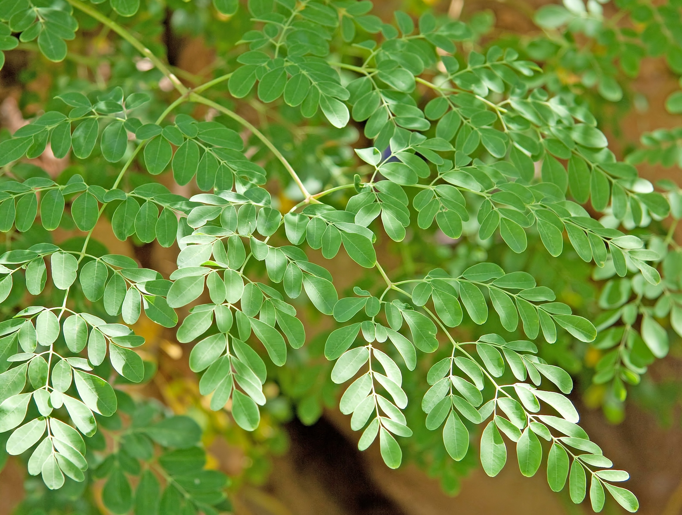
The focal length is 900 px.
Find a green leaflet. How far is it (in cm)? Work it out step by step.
Pixel: (492, 450)
Opposite edges: (491, 420), (494, 476)
Span in the image = sqrt((494 - 491)^2 + (476 - 420)^2) = 56 px
Physical span: about 1.7 cm
Distance from the camera = focal length * physical span / span in the image = 900 * 1.7 / 56 = 27.3 cm
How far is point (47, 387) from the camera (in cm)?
27.2
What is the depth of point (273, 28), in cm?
32.7
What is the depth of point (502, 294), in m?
0.29
